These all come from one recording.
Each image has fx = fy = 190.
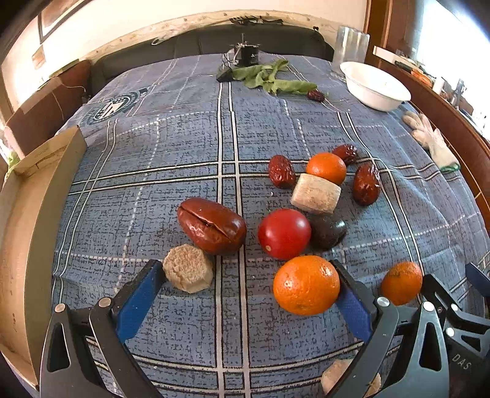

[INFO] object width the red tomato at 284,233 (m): 0.030
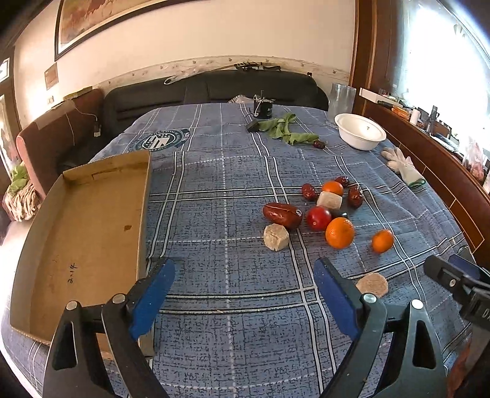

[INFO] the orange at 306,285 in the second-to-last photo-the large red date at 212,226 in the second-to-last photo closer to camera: orange
